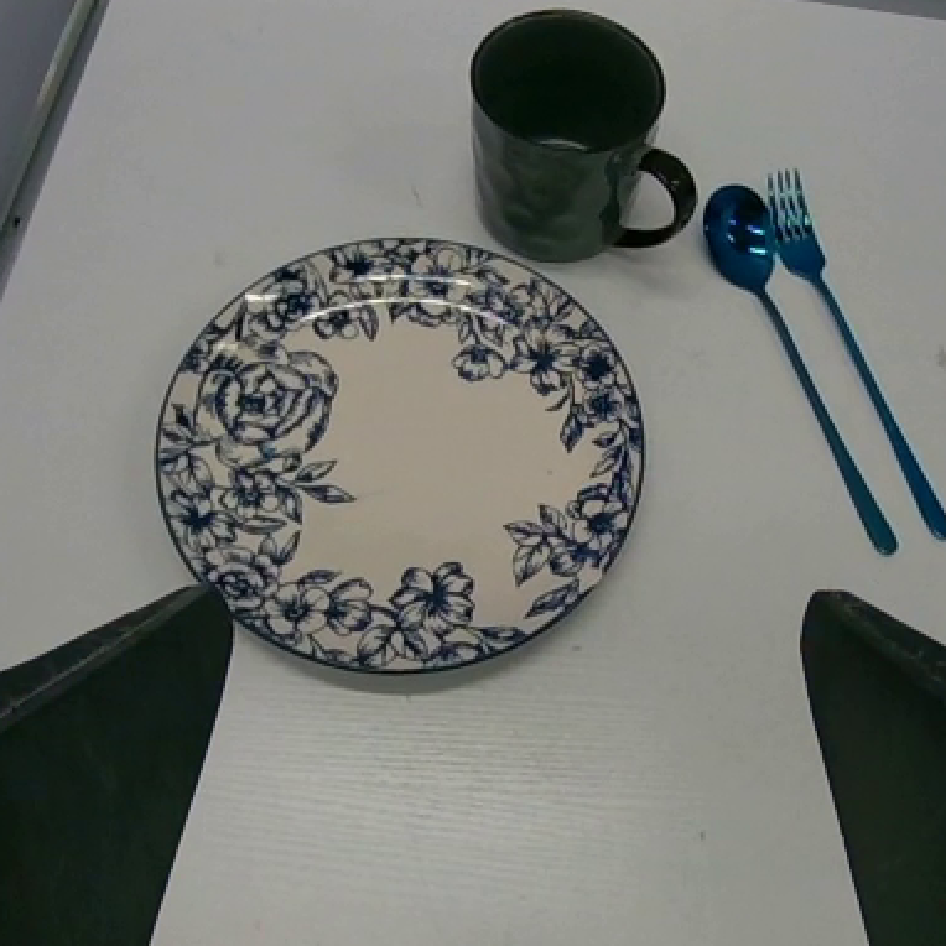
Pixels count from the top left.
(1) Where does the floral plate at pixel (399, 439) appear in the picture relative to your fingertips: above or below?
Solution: above
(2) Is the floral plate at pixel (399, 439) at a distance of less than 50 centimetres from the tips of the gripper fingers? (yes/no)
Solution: yes
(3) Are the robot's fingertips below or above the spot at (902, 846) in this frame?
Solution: above
